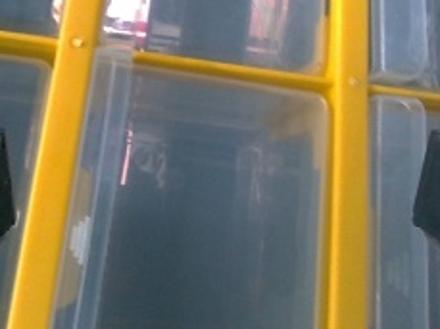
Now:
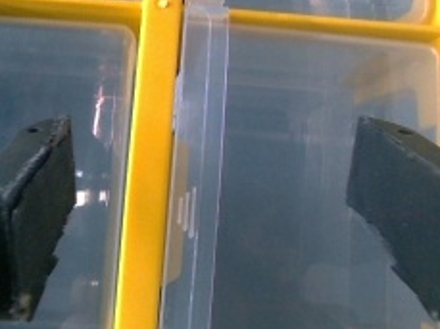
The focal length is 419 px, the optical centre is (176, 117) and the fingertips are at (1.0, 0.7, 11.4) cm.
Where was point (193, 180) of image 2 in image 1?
[87, 210]
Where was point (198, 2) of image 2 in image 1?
[108, 45]
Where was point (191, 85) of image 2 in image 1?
[93, 122]
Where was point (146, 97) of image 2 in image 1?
[54, 129]
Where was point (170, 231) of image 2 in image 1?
[63, 258]
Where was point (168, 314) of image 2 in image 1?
out of view
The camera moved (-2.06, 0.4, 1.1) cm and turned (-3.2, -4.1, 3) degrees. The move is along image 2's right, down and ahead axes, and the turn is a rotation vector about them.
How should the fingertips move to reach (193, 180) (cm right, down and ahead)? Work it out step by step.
Same point in image 1: (87, 210)
Lens distortion: small
Corrected for the turn = (87, 210) rotated by (3.2, 4.1, -3) degrees = (123, 188)
Shift in x = 123 - 193 = -70 px
Pixels from centre = 123 - 176 = -53 px
Depth = (focal length * move right - pixels from centre * move ahead) / shift = (419 * (-2.06) - (-53) * 1.1) / (-70) = (-863.14 - (-58.3)) / (-70) = -804.84 / (-70) = 11.5 cm
Right of the camera = (x - centre x) * depth / focal length = (193 - 176) * 11.5 / 419 = 0.5 cm
Down from the camera = (y - centre y) * depth / focal length = (180 - 117) * 11.5 / 419 = 1.7 cm
Offset = (right, down, depth) - fingertips = (0.5, 1.7, 11.5) - (1.0, 0.7, 11.4) = (-0.5, 1.0, 0.1) cm
Between the fingers? yes
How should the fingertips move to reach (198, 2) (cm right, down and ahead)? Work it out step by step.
Same point in image 1: (108, 45)
Lens distortion: small
Corrected for the turn = (108, 45) rotated by (3.2, 4.1, -3) degrees = (134, 24)
Shift in x = 134 - 198 = -64 px
Pixels from centre = 134 - 176 = -42 px
Depth = (focal length * move right - pixels from centre * move ahead) / shift = (419 * (-2.06) - (-42) * 1.1) / (-64) = (-863.14 - (-46.2)) / (-64) = -816.94 / (-64) = 12.8 cm
Right of the camera = (x - centre x) * depth / focal length = (198 - 176) * 12.8 / 419 = 0.7 cm
Down from the camera = (y - centre y) * depth / focal length = (2 - 117) * 12.8 / 419 = -3.5 cm
Offset = (right, down, depth) - fingertips = (0.7, -3.5, 12.8) - (1.0, 0.7, 11.4) = (-0.3, -4.2, 1.4) cm
Between the fingers? no
